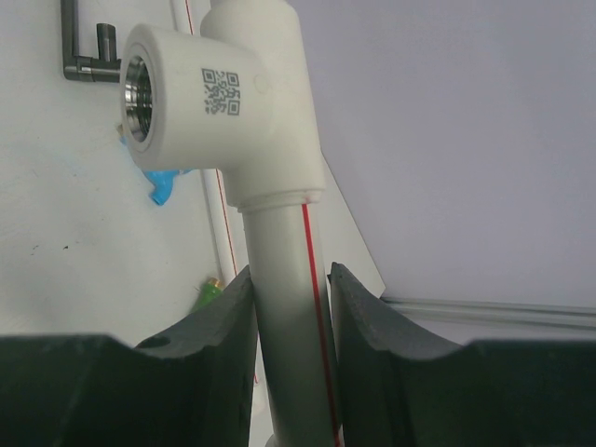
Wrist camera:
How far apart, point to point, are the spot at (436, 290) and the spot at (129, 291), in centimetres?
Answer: It's about 56.7 cm.
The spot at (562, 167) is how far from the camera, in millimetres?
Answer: It's about 479 mm away.
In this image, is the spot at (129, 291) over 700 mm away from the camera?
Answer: No
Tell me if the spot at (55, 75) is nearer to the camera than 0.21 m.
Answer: No
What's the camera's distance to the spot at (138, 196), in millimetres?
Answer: Close to 466 mm.
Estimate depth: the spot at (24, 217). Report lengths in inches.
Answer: That's 15.1 in.
